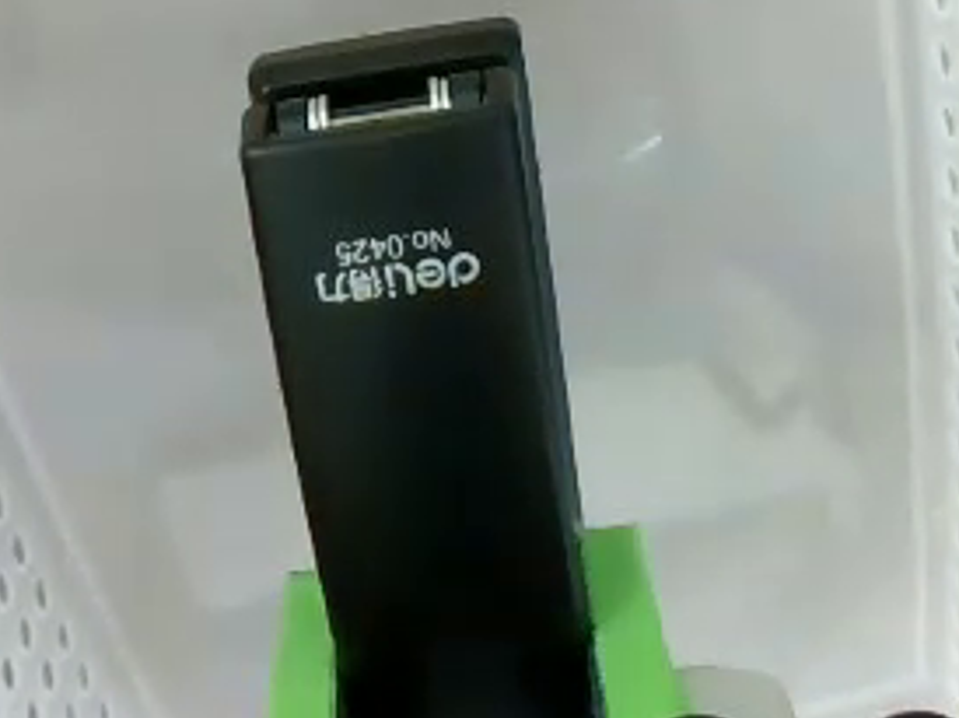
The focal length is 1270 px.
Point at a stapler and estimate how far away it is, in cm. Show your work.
Pixel: (411, 460)
Endpoints: (311, 528), (578, 493)
Size in the image = √((578 - 311)² + (528 - 493)²) = 269 px
Real size ≈ 2.9 cm
Depth = focal length · real size / size in the image = 1270 · 2.9 / 269 = 13.7 cm
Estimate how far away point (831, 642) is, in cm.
28.3
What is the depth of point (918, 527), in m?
0.270
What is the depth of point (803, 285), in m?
0.246
